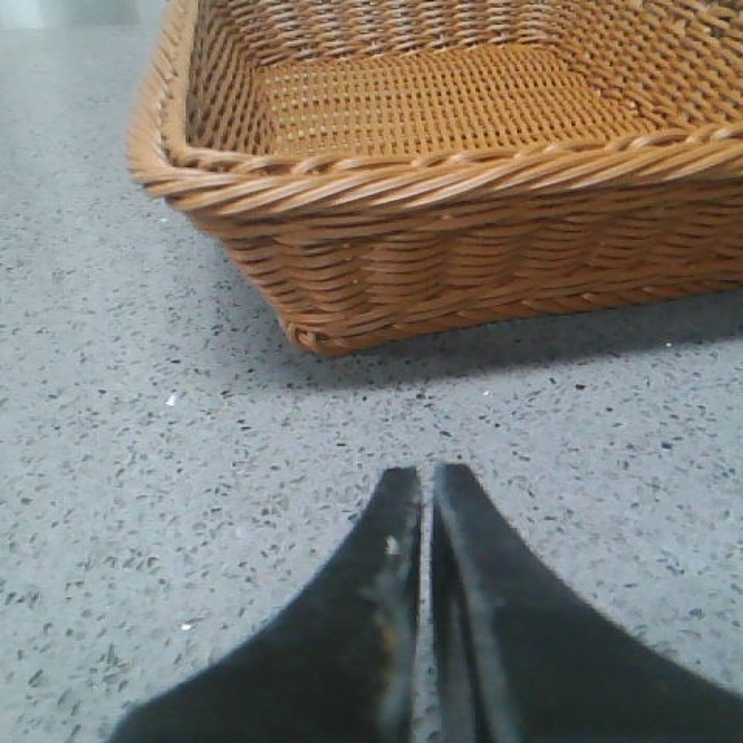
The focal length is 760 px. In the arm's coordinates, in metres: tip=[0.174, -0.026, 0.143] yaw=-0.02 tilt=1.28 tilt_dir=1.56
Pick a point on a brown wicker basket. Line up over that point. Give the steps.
Brown wicker basket: at (514, 231)
Going straight down, the gripper lands at: (412, 688)
Offset right in the image ≈ 0.023 m
Offset up in the image ≈ 0.094 m
Image right, in the arm's axes = (cos(yaw), sin(yaw)) = (cos(-0.02), sin(-0.02)) = (1.000, -0.020)
Image up, in the arm's axes = (-sin(yaw), cos(yaw)) = (0.020, 1.000)
Move = offset right · image right + offset up · image up = 0.023 · (1.000, -0.020) + 0.094 · (0.020, 1.000) = (0.025, 0.094) m
New position = tip + move = (0.174, -0.026) + (0.025, 0.094) = (0.199, 0.068) m
Length of the move = √(0.025² + 0.094²) = 0.097 m
Lined up before the move (within 0.02 m)? 0.097 ≥ 0.02, so no
